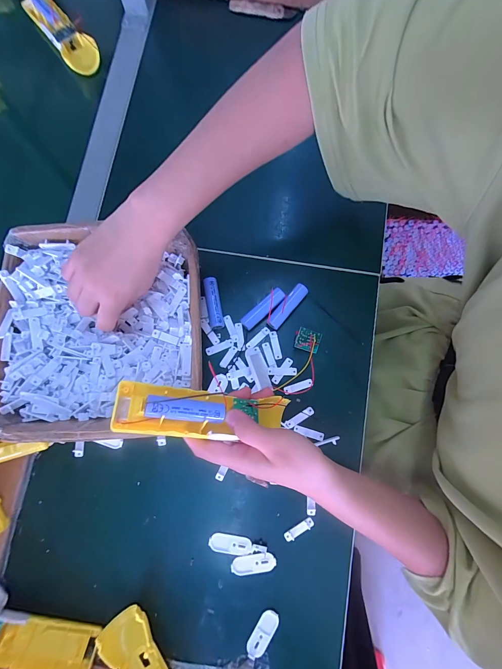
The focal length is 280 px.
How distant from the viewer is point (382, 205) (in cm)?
37.4

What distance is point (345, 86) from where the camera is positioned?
0.246 m

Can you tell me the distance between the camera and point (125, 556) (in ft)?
1.011

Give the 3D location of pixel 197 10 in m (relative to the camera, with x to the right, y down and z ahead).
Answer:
(-0.083, -0.509, 0.509)

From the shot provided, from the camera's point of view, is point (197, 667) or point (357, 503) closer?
point (357, 503)

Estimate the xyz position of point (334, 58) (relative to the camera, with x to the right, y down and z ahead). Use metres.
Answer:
(0.065, -0.207, 0.238)

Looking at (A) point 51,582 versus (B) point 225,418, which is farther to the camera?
(A) point 51,582

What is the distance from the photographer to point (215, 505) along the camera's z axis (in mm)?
322

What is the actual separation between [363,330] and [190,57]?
554 millimetres

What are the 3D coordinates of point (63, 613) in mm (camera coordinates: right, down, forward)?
(-210, 316, 289)

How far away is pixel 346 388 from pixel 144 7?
0.661 m

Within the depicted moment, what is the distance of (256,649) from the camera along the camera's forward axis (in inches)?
10.92

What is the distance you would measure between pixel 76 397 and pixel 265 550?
0.273 metres

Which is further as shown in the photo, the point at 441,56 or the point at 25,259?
the point at 25,259

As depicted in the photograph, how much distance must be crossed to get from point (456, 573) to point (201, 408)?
0.292 metres

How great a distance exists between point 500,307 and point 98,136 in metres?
0.755

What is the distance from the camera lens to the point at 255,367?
0.347 meters

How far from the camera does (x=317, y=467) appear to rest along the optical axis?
0.235m

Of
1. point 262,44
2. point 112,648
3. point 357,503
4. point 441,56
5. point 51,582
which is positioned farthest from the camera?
point 262,44

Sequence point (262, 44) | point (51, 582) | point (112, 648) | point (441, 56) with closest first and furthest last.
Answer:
point (441, 56), point (112, 648), point (51, 582), point (262, 44)

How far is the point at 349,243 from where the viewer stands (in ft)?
1.416

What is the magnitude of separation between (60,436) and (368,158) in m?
0.398

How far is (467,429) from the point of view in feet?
0.825
